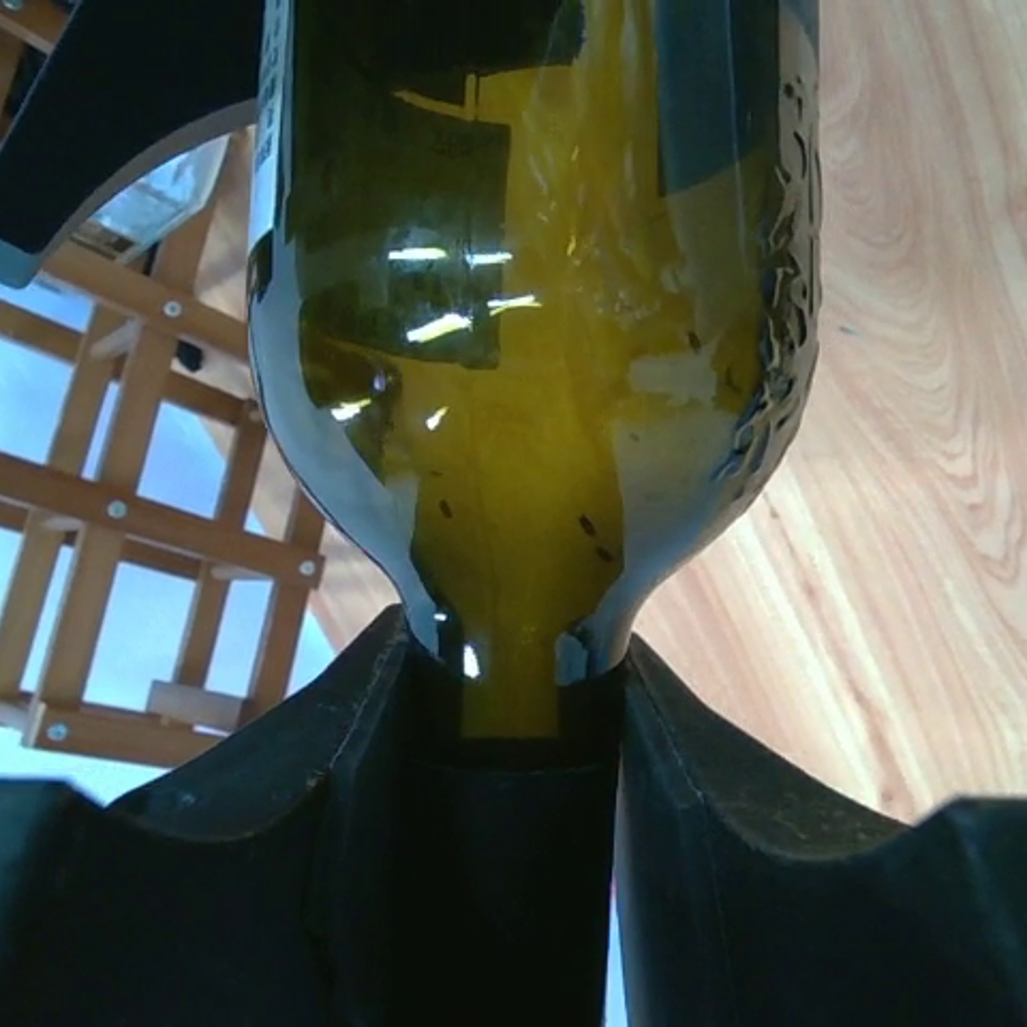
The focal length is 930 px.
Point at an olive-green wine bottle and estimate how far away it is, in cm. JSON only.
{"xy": [533, 283], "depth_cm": 9.6}
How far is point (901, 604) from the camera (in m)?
0.367
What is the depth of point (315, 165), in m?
0.100
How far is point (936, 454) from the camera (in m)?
0.326
